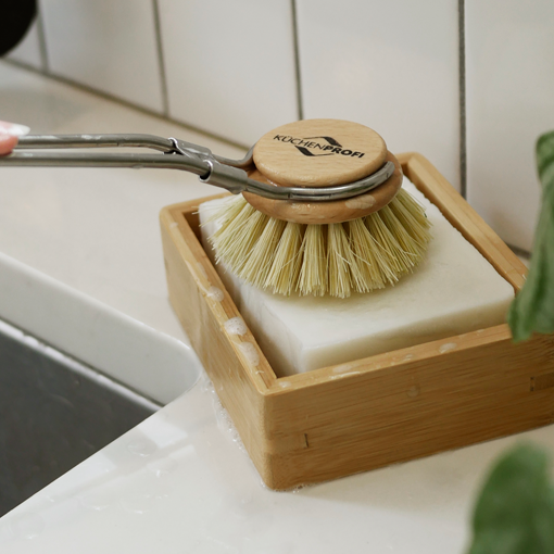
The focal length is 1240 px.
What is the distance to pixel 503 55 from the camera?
622 mm

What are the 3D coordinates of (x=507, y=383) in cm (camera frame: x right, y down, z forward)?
(10, 5, 55)

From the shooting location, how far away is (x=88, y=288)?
0.68 metres

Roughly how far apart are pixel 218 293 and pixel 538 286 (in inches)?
8.3

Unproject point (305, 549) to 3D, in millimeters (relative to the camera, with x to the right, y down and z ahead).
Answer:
(11, 110, 515)

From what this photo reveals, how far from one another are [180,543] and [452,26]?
0.29m

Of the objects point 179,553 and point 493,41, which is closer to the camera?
point 179,553

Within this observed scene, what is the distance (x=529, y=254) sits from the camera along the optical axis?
2.26 feet

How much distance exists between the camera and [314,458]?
1.76 feet

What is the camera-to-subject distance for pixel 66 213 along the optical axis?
76 centimetres

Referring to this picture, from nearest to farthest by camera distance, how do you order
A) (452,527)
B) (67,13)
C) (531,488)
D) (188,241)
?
(531,488) < (452,527) < (188,241) < (67,13)

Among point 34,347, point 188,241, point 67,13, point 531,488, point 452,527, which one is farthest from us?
point 67,13

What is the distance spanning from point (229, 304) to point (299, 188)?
67mm

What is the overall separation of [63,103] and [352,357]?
41 centimetres

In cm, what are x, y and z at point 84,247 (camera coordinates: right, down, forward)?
(-11, -2, 72)

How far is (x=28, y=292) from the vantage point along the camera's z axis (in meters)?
0.71

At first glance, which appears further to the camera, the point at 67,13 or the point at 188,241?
the point at 67,13

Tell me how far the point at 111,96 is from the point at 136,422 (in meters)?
0.28

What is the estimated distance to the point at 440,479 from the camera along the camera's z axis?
54 cm

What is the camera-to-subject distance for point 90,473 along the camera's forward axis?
1.85ft

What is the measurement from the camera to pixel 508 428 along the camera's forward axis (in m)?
0.56

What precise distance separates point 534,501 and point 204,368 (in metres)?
0.34

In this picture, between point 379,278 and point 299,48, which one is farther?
point 299,48
